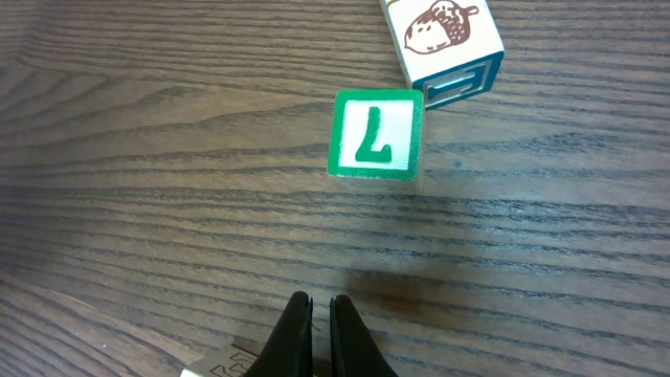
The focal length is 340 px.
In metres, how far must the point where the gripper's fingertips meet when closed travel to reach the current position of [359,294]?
0.040

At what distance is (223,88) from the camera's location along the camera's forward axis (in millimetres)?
168

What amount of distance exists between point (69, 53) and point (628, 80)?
11.09 inches

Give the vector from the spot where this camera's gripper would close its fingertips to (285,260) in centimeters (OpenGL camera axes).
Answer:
(-1.9, 0.4, -4.9)

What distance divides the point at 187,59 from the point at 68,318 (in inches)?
5.80

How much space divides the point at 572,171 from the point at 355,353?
0.104m

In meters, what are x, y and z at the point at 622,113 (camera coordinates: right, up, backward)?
(0.101, 0.026, -0.117)

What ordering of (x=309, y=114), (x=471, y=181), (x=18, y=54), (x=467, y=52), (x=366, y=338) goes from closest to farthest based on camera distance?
(x=366, y=338)
(x=467, y=52)
(x=471, y=181)
(x=309, y=114)
(x=18, y=54)

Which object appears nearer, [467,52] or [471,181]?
[467,52]

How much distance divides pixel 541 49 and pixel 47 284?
0.259m

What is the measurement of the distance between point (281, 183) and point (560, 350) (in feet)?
0.390

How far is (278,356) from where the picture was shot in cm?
6.2

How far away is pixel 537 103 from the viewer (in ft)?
0.412

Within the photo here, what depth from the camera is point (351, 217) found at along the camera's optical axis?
13.9 centimetres

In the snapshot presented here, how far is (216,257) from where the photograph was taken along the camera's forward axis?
0.153m

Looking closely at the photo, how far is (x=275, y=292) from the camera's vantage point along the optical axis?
0.142 m

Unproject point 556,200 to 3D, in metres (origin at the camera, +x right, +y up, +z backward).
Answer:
(0.079, -0.005, -0.118)

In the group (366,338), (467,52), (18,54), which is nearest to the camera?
(366,338)

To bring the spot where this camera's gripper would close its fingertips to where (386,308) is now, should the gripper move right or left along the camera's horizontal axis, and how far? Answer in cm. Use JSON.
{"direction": "right", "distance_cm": 2.1}

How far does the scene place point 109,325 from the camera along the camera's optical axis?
0.164m

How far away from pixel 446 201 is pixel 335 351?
75mm

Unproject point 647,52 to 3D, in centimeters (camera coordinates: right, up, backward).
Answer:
(11.1, 4.7, -11.8)

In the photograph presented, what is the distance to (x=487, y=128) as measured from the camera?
0.424 feet

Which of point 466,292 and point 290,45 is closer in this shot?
point 466,292

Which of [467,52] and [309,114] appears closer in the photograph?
[467,52]

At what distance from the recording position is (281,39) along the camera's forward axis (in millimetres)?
162

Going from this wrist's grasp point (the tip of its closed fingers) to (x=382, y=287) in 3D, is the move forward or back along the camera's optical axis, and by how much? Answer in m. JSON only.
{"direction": "forward", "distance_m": 0.036}
